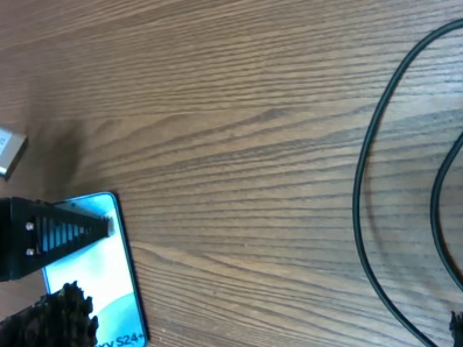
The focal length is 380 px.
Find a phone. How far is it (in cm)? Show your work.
Position in the image: (96, 266)
Endpoints: (46, 289), (132, 270)
Span in the image = √((132 - 46)² + (289 - 270)²) = 88 px
Physical span ≈ 8.8 cm
Depth = focal length · physical span / span in the image = 380 · 8.8 / 88 = 38.0 cm
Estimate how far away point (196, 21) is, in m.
0.304
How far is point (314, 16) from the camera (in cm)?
25.8
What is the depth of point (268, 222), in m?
0.293
